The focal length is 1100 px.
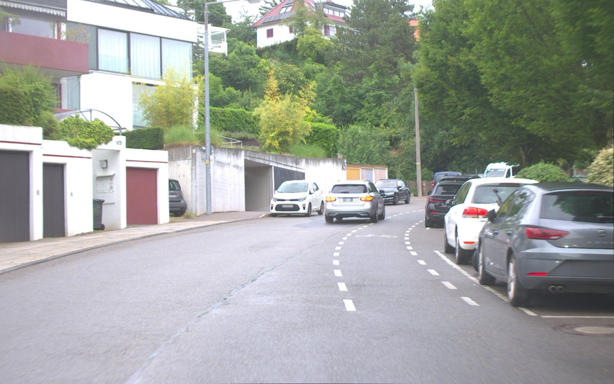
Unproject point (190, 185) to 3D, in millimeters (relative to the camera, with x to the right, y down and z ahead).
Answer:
(-4613, -94, 44118)

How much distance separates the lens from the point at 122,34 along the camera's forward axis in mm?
62689

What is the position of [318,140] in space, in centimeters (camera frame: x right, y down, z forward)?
(84, -293, 6795)

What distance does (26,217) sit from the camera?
1070 inches

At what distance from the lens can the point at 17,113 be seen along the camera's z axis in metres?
27.2

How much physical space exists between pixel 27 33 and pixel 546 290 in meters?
32.2

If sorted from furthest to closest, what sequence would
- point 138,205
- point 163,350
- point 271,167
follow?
point 271,167 > point 138,205 > point 163,350

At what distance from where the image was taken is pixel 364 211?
1423 inches

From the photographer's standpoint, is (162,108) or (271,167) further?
(271,167)

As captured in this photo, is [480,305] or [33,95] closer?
[480,305]

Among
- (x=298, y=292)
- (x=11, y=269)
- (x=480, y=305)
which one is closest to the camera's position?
(x=480, y=305)

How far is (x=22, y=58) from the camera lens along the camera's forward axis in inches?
1596

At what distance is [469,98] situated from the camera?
38449 mm

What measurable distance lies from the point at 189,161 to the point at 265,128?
25.0m

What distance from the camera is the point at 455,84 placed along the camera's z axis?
3752 cm

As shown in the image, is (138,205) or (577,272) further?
(138,205)

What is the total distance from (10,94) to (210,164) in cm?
1758

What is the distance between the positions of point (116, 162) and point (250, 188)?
15.3 m

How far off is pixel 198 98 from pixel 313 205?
315 inches

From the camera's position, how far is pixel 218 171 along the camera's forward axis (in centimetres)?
4425

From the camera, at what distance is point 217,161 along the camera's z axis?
4424cm

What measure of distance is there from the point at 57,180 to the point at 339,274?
53.4 ft

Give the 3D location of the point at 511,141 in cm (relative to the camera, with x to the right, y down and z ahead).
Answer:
(778, -176, 4135)
